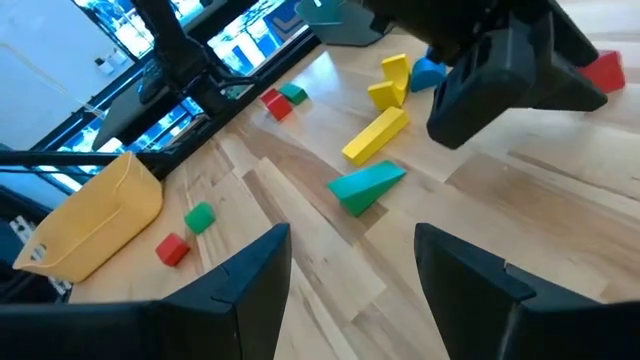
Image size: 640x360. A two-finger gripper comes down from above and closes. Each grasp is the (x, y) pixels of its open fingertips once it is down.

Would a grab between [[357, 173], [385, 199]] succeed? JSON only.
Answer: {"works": true}

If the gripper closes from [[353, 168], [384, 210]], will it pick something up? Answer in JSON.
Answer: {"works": true}

